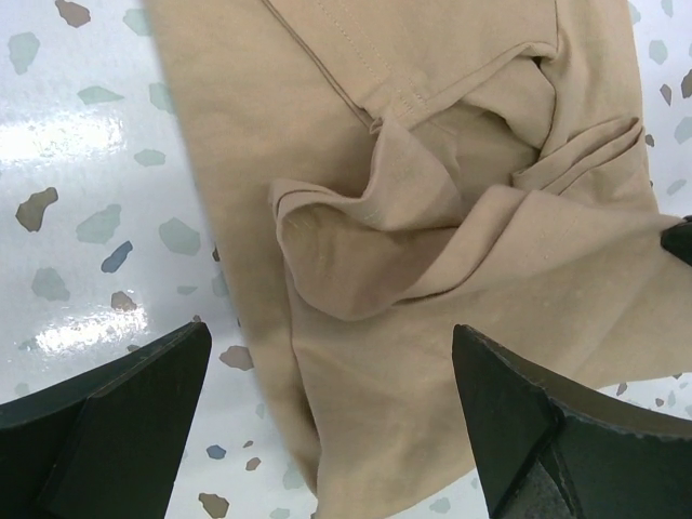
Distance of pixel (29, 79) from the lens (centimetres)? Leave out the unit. 15.6
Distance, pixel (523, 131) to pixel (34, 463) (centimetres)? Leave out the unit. 21.2
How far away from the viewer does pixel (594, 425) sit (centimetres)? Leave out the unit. 6.5
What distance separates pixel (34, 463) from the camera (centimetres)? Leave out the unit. 6.5
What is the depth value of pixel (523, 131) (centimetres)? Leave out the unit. 20.1
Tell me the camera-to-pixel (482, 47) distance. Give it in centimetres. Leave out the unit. 18.0
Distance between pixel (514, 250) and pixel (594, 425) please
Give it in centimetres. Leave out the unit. 10.8
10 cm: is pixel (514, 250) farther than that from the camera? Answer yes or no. yes
